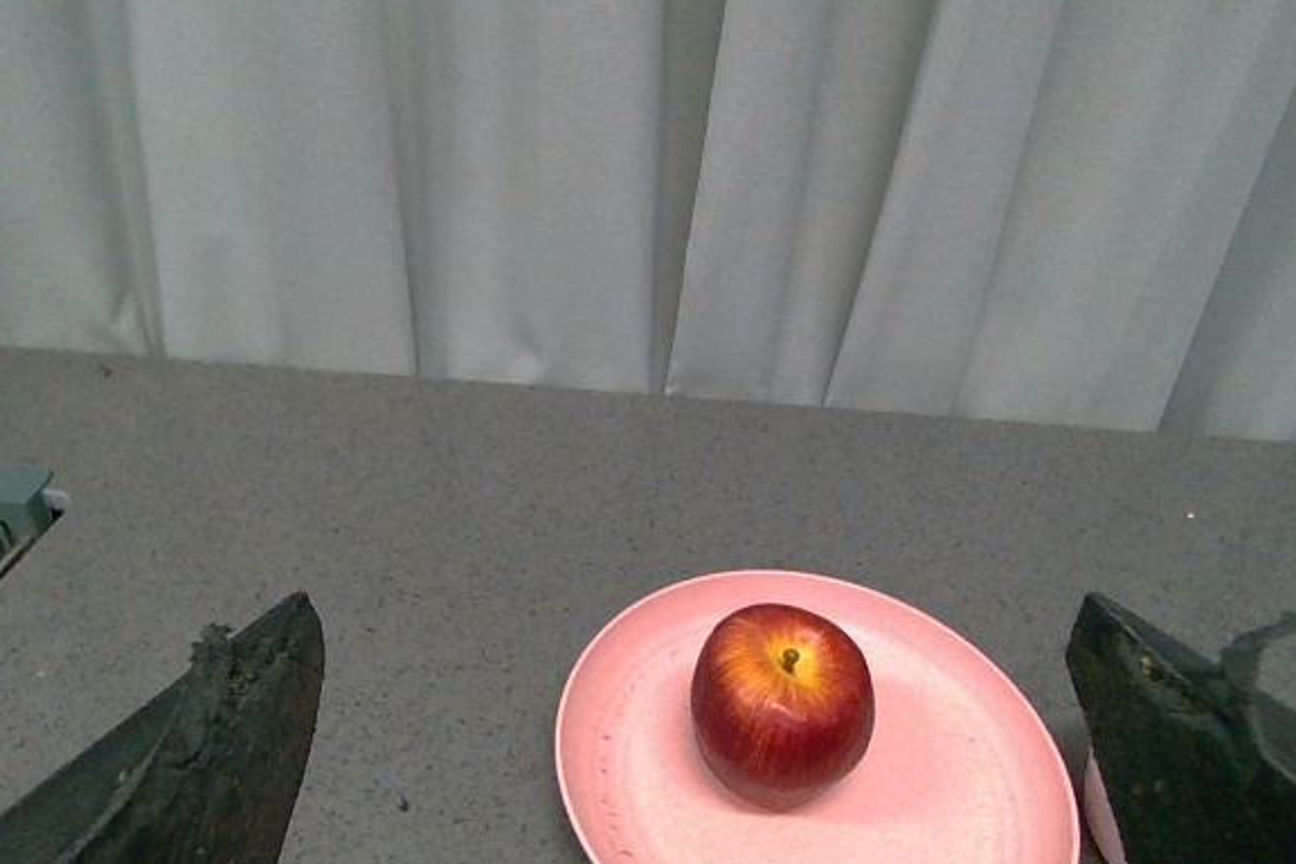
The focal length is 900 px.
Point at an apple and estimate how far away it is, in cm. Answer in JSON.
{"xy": [781, 694], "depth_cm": 36.4}
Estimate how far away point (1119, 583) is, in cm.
55.3
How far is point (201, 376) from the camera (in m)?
0.710
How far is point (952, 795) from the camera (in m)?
0.405
